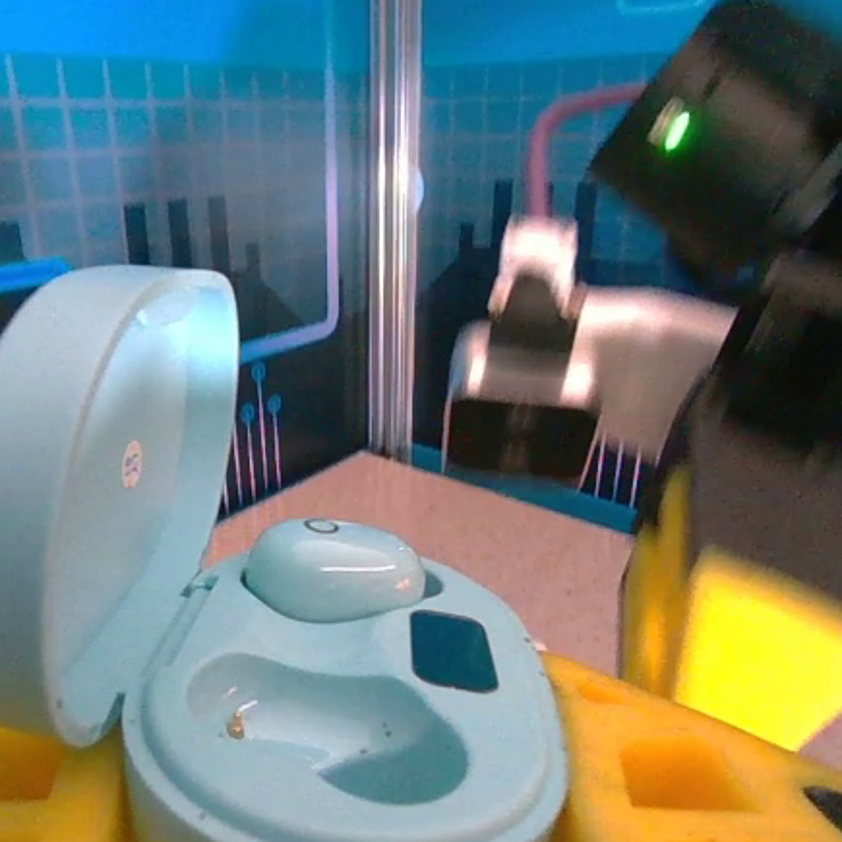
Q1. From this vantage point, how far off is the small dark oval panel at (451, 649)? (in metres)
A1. That's 0.074 m.

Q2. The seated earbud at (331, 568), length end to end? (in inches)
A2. I make the seated earbud at (331, 568) about 0.8 in.

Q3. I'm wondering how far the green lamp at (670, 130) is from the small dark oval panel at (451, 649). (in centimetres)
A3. Best guess: 20.1 cm.

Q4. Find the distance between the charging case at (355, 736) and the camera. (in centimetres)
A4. Approximately 6.5 cm.

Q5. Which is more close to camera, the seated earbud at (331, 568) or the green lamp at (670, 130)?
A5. Looks like the seated earbud.

